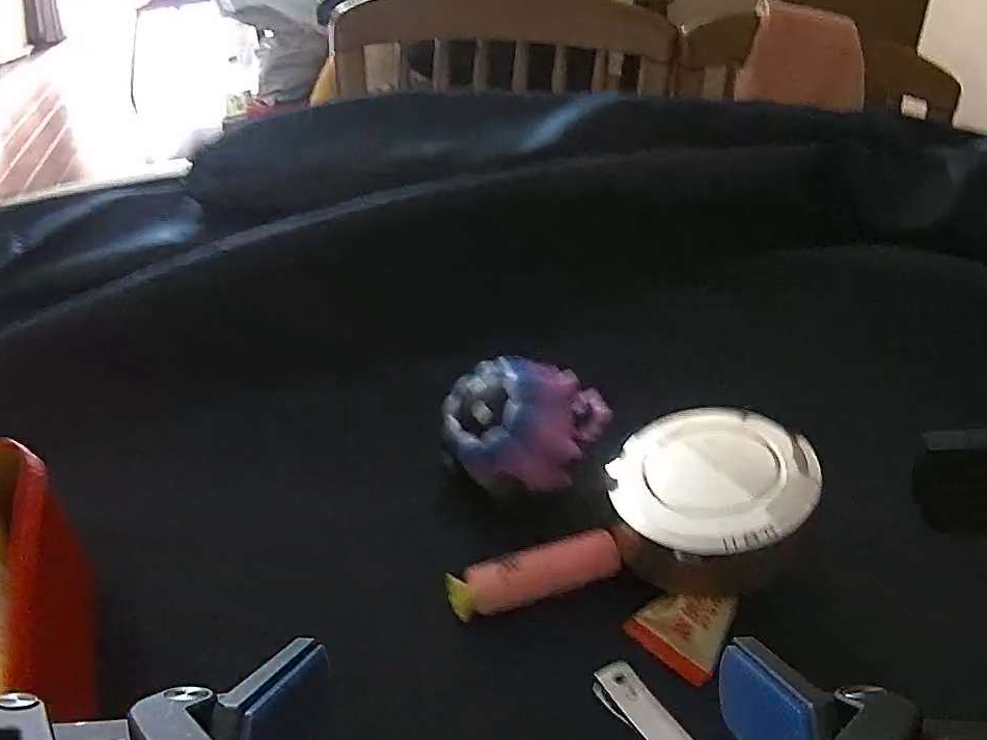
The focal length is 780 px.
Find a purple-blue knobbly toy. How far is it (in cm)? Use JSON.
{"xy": [520, 434], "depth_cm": 27.0}
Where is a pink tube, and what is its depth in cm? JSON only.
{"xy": [541, 574], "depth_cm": 26.0}
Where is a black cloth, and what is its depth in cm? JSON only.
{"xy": [639, 294], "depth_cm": 39.6}
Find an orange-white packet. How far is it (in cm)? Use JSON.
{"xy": [686, 631], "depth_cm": 25.3}
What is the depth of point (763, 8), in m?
0.879
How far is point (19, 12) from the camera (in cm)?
315.5
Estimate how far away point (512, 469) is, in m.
0.273
